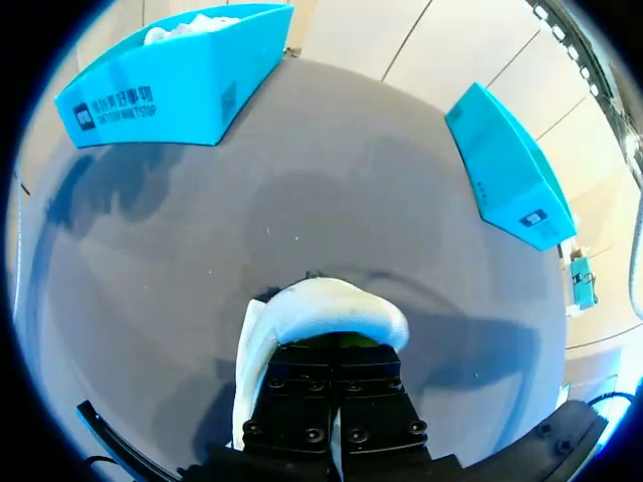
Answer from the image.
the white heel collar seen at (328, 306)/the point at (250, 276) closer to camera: white heel collar seen at (328, 306)
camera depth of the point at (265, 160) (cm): 21
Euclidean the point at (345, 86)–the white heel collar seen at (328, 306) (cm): 40
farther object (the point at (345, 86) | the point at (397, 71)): point at (397, 71)
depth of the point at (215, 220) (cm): 17
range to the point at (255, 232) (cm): 18
